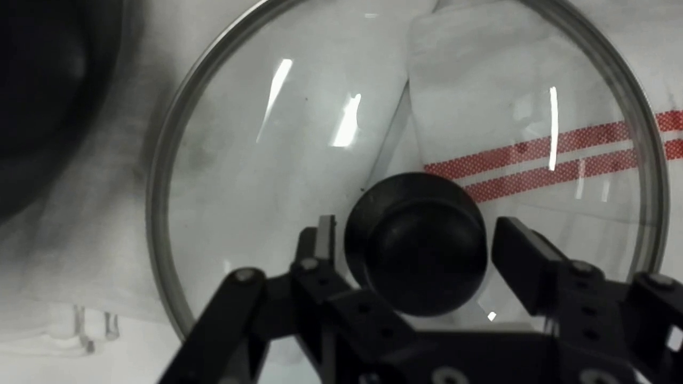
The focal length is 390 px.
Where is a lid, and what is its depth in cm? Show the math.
Location: (342, 94)
Opposite edges: (152, 176), (652, 113)
Apparent size = √((652 − 152)² + (176 − 113)²) = 504 px
True size ≈ 24.4 cm
Distance = focal length × true size ÷ apparent size = 390 × 24.4 ÷ 504 = 18.9 cm
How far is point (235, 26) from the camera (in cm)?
18.2
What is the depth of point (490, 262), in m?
0.204
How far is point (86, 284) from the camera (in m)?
0.197
